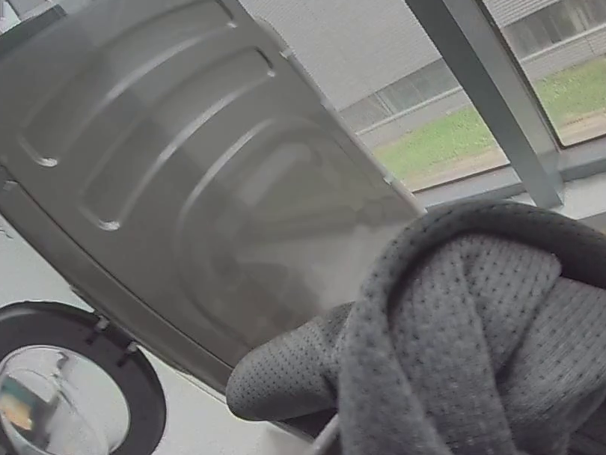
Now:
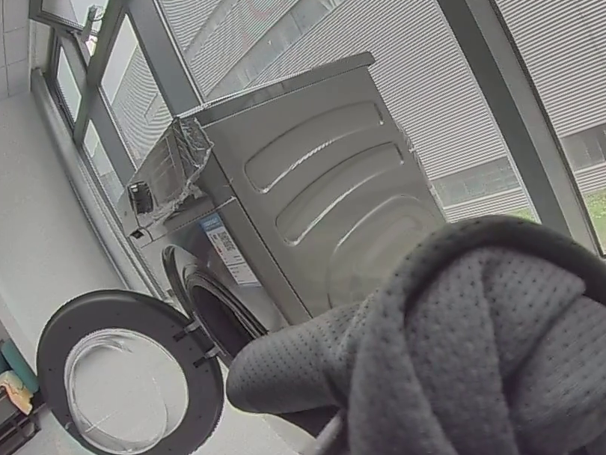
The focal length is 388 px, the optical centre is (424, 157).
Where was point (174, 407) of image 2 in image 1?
[113, 415]
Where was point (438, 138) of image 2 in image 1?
[346, 37]
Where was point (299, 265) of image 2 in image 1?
[129, 253]
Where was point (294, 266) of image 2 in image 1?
[122, 256]
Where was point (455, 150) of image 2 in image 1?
[369, 49]
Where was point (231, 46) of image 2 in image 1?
out of view
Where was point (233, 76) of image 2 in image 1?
hidden
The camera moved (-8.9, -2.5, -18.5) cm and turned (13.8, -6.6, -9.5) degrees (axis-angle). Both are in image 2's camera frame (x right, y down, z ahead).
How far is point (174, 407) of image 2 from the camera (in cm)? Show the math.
Same point in image 1: (113, 415)
Lens distortion: too large to triangulate
Depth by eye ≈ 68.3 cm
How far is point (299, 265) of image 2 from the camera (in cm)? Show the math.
Same point in image 1: (129, 253)
Lens distortion: too large to triangulate
Depth by eye ≈ 49.0 cm
